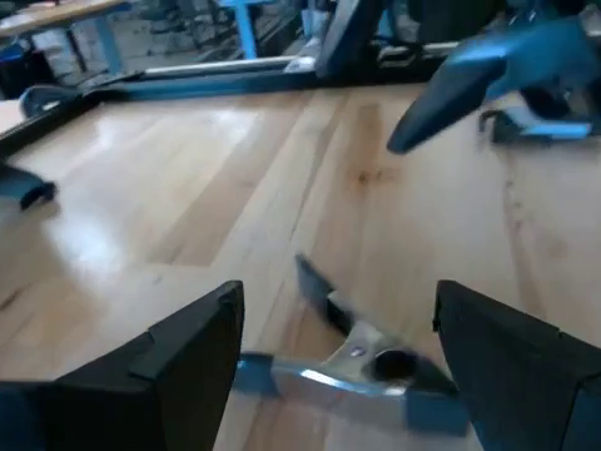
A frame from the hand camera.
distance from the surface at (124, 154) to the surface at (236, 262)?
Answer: 23.6 centimetres
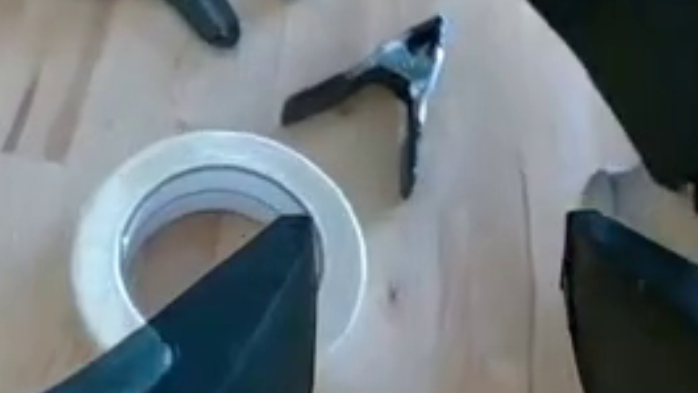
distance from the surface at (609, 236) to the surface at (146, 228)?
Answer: 29.1 centimetres
